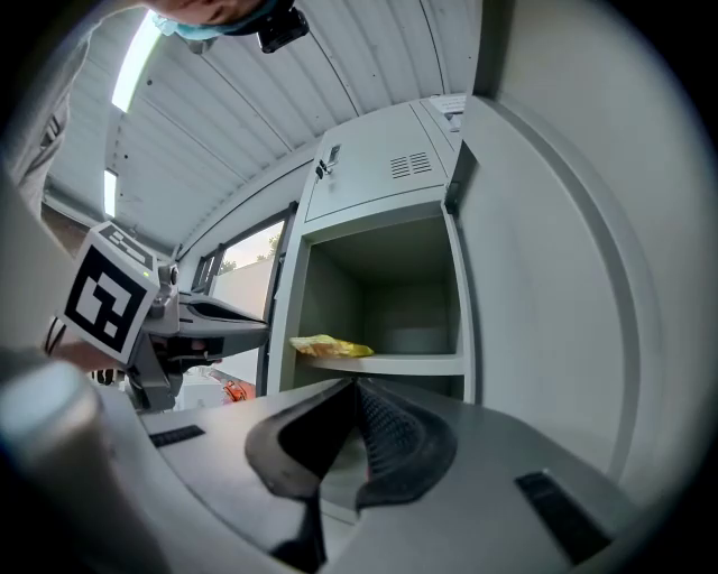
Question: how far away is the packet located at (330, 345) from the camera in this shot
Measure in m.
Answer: 0.23 meters

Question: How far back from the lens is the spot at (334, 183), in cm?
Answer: 31 centimeters

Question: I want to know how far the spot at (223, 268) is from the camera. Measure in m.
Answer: 2.06 meters

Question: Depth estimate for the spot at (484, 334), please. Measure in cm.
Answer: 14 centimeters

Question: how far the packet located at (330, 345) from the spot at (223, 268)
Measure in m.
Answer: 2.67 meters

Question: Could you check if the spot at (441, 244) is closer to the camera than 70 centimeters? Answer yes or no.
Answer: yes

